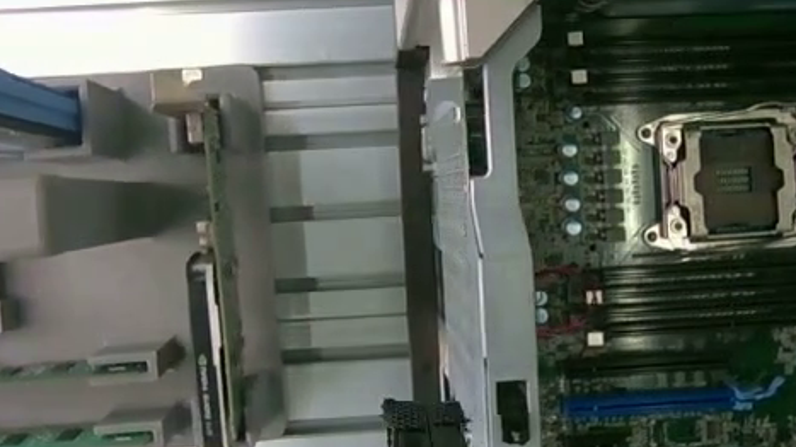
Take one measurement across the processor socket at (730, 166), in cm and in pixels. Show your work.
Real size: about 7.3 cm
Edge pixels: (728, 112), (735, 246)
Size in pixels = sqrt((735 - 728)^2 + (246 - 112)^2) = 134 px
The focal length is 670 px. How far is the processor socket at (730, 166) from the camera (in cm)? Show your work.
Distance = focal length * real size / size in pixels = 670 * 7.3 / 134 = 36.5 cm
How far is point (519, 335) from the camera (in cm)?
21.0
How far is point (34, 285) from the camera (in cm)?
36.5
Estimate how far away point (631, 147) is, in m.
0.36
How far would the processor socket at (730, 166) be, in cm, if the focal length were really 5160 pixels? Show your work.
Distance = focal length * real size / size in pixels = 5160 * 7.3 / 134 = 281.1 cm
